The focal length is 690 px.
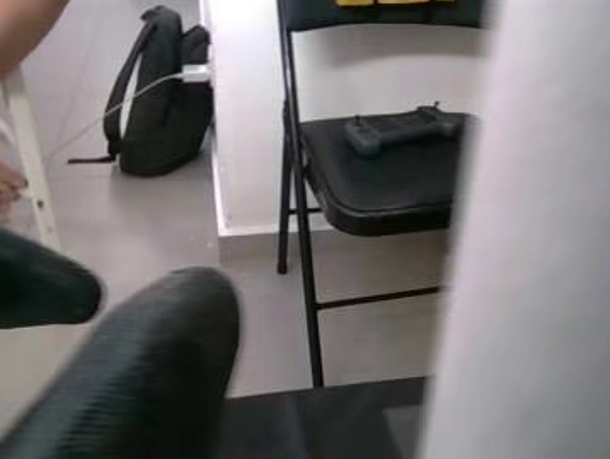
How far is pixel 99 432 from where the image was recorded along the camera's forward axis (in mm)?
64

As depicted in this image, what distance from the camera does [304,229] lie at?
1102 millimetres

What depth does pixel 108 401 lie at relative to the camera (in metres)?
0.07

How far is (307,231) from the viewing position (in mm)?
1102

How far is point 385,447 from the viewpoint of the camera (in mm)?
252

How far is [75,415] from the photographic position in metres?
0.06

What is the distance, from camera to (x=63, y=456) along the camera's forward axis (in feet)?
0.20

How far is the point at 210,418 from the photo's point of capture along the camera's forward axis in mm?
79

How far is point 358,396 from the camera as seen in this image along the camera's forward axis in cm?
27.2
